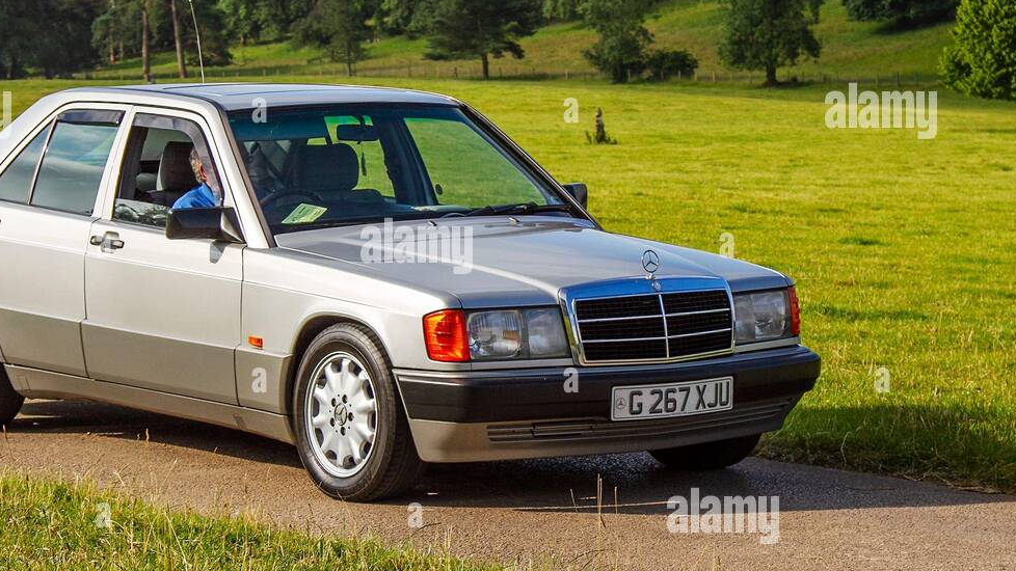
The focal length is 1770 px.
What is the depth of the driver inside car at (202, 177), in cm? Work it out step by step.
Endpoints: (192, 148), (192, 208)
Real span ≈ 30.9 cm
Span in the image = 208 − 148 = 60 px
Depth = focal length × real span ÷ span in the image = 1770 × 30.9 ÷ 60 = 911.5 cm
